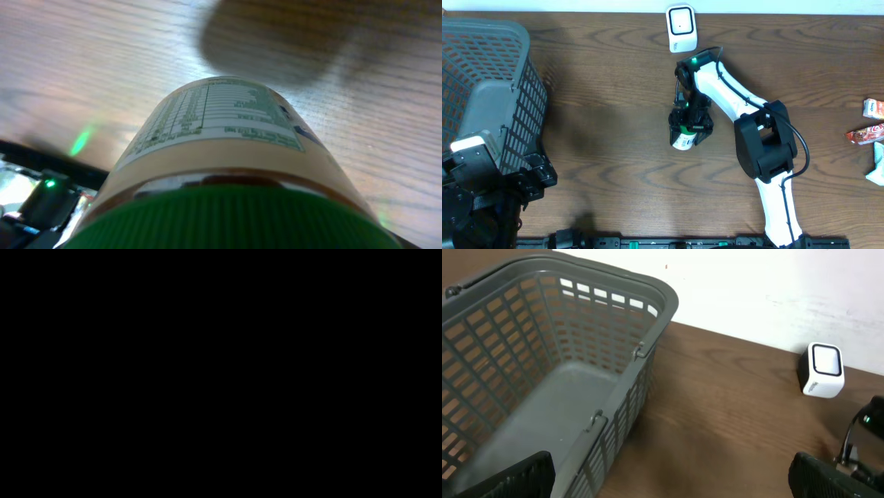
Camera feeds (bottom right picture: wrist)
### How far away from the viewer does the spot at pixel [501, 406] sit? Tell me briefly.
483 millimeters or so.

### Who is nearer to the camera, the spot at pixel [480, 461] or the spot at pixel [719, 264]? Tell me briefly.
It looks like the spot at pixel [480, 461] is nearer.

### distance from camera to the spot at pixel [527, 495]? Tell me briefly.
Approximately 81 millimeters.

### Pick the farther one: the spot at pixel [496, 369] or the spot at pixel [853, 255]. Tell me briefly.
The spot at pixel [853, 255] is further away.

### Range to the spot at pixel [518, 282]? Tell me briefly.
The camera is 437 millimeters from the spot at pixel [518, 282].

